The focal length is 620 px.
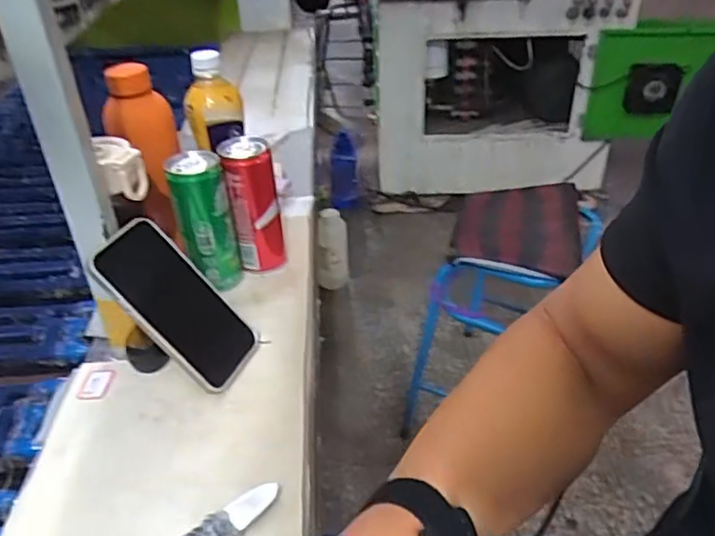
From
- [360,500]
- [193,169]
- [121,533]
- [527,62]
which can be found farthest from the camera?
[527,62]

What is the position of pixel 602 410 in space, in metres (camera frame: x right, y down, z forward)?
(0.165, 0.096, 0.414)

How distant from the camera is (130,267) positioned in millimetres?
536

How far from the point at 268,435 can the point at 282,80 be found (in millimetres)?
938

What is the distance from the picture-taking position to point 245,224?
2.153 ft

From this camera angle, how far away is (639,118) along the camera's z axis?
6.475 ft

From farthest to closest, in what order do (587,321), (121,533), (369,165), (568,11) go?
(369,165)
(568,11)
(121,533)
(587,321)

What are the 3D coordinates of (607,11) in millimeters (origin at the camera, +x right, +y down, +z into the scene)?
(724, -744, 1785)

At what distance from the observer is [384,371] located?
5.153 feet

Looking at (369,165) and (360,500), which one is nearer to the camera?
(360,500)

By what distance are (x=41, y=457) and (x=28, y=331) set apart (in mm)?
280

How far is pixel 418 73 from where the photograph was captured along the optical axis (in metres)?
1.945

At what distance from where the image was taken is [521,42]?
1.924 m

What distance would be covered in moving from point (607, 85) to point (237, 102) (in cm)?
155.1

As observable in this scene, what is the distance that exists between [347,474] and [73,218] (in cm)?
95.3

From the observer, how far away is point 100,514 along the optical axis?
0.455 meters

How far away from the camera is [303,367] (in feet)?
1.889

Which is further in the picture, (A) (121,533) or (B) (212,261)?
(B) (212,261)

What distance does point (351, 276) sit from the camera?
1.826m

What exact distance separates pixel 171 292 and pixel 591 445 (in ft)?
1.205

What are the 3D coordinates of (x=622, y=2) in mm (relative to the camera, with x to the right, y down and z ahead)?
(754, -758, 1755)

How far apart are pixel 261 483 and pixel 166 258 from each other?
0.218 meters

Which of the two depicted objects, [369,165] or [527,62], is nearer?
[527,62]
